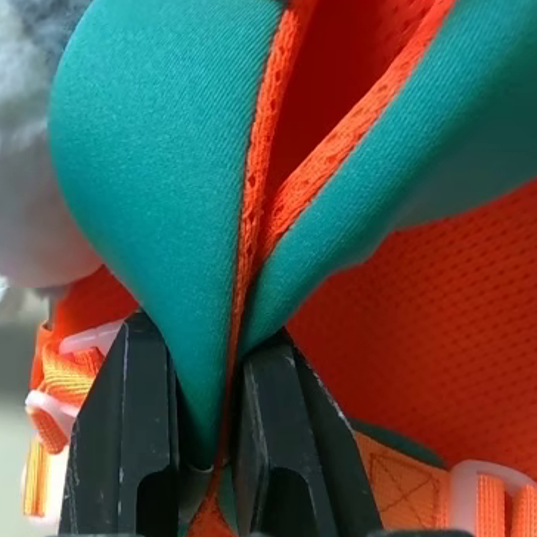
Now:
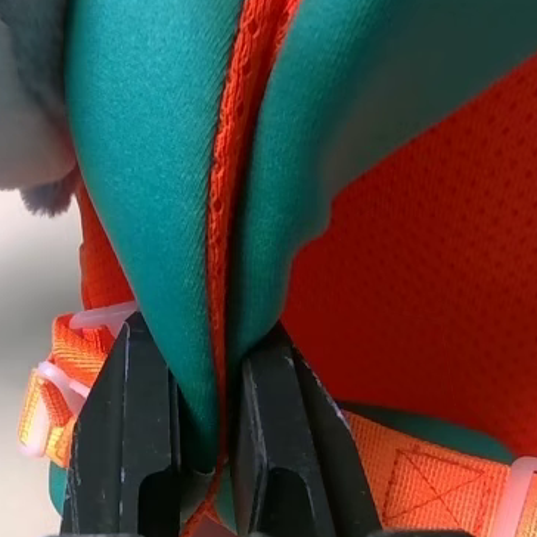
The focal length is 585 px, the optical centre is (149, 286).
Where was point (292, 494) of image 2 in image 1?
on the gripper
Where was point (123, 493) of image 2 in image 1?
on the gripper
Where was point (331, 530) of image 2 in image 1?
on the gripper
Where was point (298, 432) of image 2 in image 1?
on the gripper
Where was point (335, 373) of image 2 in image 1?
hidden
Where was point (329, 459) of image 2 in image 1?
on the gripper
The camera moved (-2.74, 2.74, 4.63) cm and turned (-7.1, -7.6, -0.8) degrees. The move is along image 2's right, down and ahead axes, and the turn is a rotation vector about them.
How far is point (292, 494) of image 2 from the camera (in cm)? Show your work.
In image 1: it moves with the camera, so can't triangulate
Depth by eye ≈ 7.8 cm
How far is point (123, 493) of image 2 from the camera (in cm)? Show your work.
In image 1: it moves with the camera, so can't triangulate
Depth by eye ≈ 7.5 cm
